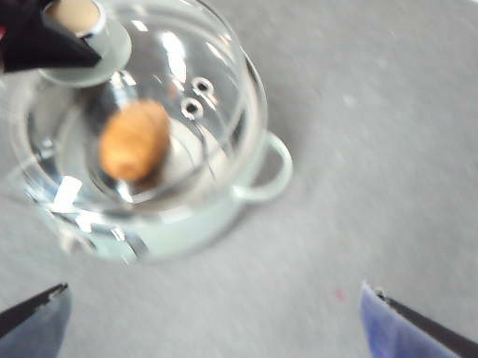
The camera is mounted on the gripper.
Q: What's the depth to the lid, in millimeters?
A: 429 mm
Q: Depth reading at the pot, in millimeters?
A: 412 mm
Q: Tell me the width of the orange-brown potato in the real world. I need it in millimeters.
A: 67 mm
